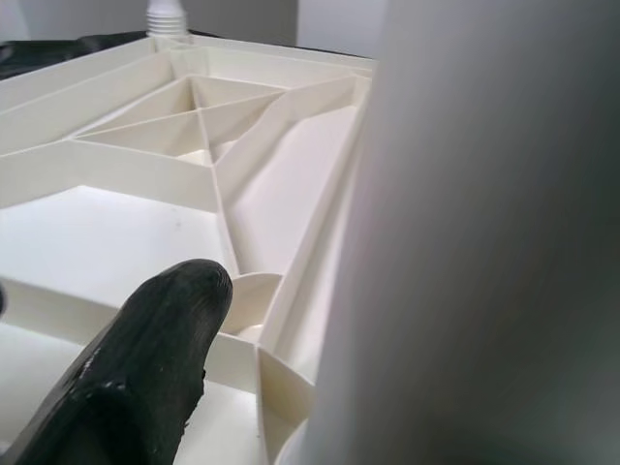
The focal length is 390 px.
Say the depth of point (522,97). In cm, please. About 9.6 cm from the camera.
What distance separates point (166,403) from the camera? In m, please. It's roughly 0.075 m from the lens.
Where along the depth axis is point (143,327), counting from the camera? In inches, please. Roughly 2.6 in.
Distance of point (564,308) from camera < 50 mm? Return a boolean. False
